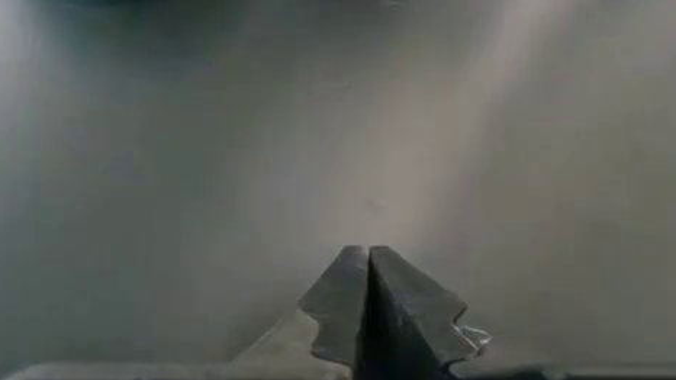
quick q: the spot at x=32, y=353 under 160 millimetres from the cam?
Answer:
Yep
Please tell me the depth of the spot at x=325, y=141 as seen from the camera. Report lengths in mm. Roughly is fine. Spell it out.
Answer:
One hundred seventeen millimetres
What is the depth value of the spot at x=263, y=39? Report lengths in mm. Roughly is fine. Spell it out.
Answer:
One hundred twenty-three millimetres
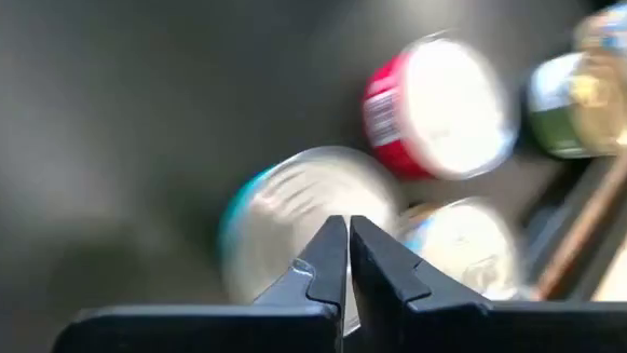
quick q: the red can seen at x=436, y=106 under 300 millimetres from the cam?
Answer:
Yep
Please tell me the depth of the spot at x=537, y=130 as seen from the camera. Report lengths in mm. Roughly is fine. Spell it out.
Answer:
Two hundred seventy-eight millimetres
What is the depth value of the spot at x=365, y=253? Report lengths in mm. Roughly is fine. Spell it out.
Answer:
Eighty-two millimetres
